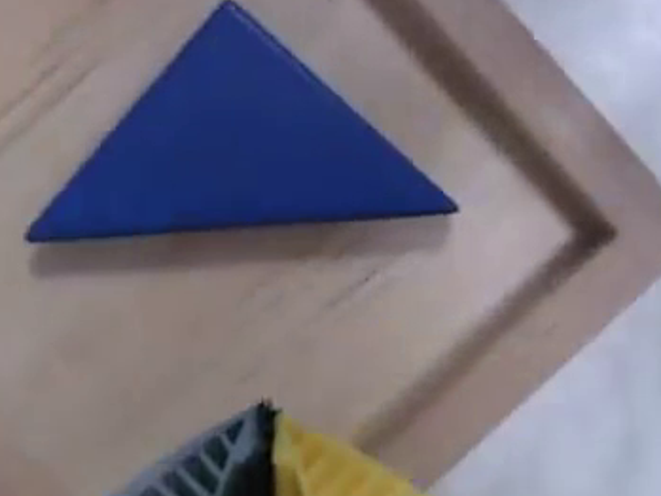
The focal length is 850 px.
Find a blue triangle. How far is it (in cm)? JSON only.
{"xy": [235, 139], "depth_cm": 13.8}
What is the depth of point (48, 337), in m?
0.14
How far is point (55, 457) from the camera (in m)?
0.14
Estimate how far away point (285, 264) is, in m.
0.14
